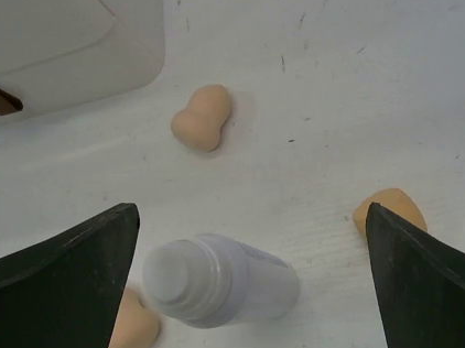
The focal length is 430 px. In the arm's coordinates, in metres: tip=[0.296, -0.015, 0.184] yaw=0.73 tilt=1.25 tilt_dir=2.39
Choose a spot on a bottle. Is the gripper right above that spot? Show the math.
Bottle: pixel (206, 280)
Where the gripper would land: (324, 271)
Gap right in the picture: about -0.024 m
Gap up in the picture: about -0.020 m
Picture right, in the arm's axes = (cos(yaw), sin(yaw)) = (cos(0.73), sin(0.73)) = (0.745, 0.667)
Picture up, in the arm's axes = (-sin(yaw), cos(yaw)) = (-0.667, 0.745)
Move = gap right * picture right + gap up * picture up = -0.024 * (0.745, 0.667) + (-0.020) * (-0.667, 0.745) = (-0.005, -0.031) m
Target = tip + move = (0.296, -0.015) + (-0.005, -0.031) = (0.291, -0.046) m
Distance to move = sqrt((-0.005)^2 + (-0.031)^2) = 0.031 m
Lined up (within 0.02 m)? 0.031 >= 0.02, so no
